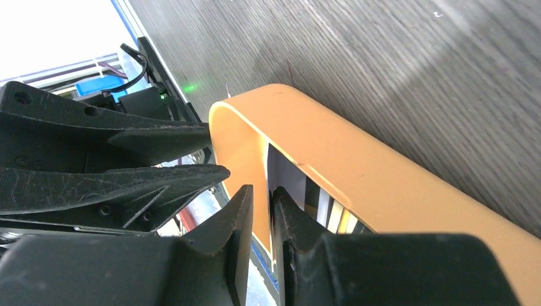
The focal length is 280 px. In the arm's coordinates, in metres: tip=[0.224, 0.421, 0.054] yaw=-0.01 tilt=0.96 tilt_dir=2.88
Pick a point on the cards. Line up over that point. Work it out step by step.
Cards: at (285, 175)
Spot straight below the gripper: (288, 176)
Gap right in the image ≈ -0.002 m
Gap up in the image ≈ 0.000 m
Image right, in the arm's axes = (cos(yaw), sin(yaw)) = (cos(-0.01), sin(-0.01)) = (1.000, -0.010)
Image up, in the arm's axes = (-sin(yaw), cos(yaw)) = (0.010, 1.000)
Move = gap right · image right + gap up · image up = -0.002 · (1.000, -0.010) + 0.000 · (0.010, 1.000) = (-0.002, 0.000) m
Target = tip + move = (0.224, 0.421) + (-0.002, 0.000) = (0.222, 0.421) m
Length of the move = √((-0.002)² + 0.000²) = 0.002 m
Already lined up (within 0.02 m)? 0.002 < 0.02, so yes
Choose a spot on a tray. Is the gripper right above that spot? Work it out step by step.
Tray: at (332, 159)
Spot straight below the gripper: (288, 176)
Gap right in the image ≈ 0.036 m
Gap up in the image ≈ 0.040 m
Image right, in the arm's axes = (cos(yaw), sin(yaw)) = (cos(-0.01), sin(-0.01)) = (1.000, -0.010)
Image up, in the arm's axes = (-sin(yaw), cos(yaw)) = (0.010, 1.000)
Move = gap right · image right + gap up · image up = 0.036 · (1.000, -0.010) + 0.040 · (0.010, 1.000) = (0.036, 0.040) m
Target = tip + move = (0.224, 0.421) + (0.036, 0.040) = (0.260, 0.461) m
Length of the move = √(0.036² + 0.040²) = 0.054 m
Lined up (within 0.02 m)? 0.054 ≥ 0.02, so no
